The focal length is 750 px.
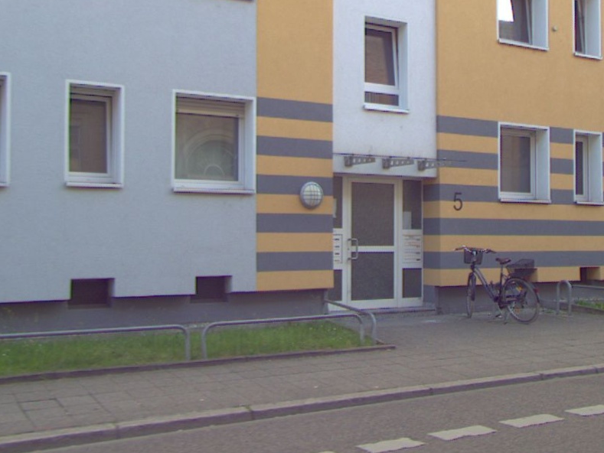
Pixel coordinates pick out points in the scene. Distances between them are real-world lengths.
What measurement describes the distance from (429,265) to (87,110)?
6.05 meters

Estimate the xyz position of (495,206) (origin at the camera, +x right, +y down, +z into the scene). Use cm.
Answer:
(348, -34, 1336)

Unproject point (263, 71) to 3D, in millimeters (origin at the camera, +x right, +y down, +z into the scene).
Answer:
(-560, -2223, 11223)

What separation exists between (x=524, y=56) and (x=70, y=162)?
8.29 meters

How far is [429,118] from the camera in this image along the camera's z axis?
41.8 feet

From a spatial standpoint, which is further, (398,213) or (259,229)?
(398,213)

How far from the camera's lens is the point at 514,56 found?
44.6ft

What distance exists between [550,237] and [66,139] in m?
8.76

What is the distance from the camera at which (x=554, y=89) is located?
14.0m

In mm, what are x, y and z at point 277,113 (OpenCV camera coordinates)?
(-359, -1629, 11302)

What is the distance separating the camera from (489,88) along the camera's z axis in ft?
43.7

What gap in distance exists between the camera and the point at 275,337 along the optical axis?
9.31 metres

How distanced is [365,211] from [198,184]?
9.84ft

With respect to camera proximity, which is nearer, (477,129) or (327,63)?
(327,63)

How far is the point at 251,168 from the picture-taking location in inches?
439

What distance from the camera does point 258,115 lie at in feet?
36.6

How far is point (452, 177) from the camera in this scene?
42.3 feet

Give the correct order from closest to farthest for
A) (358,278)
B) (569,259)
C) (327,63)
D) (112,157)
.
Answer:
1. (112,157)
2. (327,63)
3. (358,278)
4. (569,259)

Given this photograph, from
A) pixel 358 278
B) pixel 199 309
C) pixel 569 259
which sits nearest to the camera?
pixel 199 309

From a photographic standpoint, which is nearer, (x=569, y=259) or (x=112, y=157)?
(x=112, y=157)

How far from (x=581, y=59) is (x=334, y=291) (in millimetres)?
6779

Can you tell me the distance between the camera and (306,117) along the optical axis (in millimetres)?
11545

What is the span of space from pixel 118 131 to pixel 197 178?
1.40 meters
